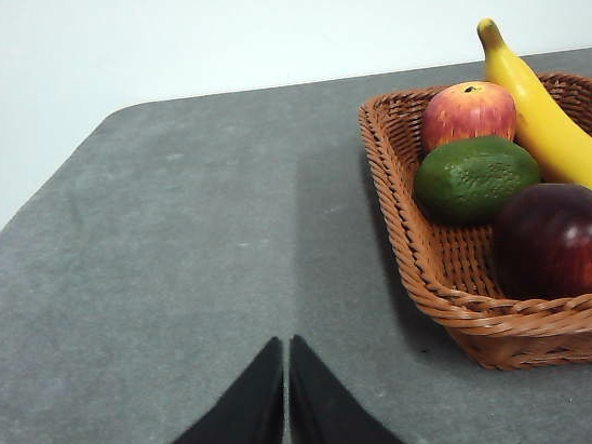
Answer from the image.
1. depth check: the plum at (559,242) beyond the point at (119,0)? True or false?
False
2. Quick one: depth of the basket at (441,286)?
214mm
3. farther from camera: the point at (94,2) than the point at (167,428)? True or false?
True
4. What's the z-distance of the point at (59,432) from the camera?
246mm
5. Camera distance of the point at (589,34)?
690mm
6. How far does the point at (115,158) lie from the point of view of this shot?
559mm
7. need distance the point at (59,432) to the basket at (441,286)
201mm
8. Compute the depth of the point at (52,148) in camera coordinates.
751mm
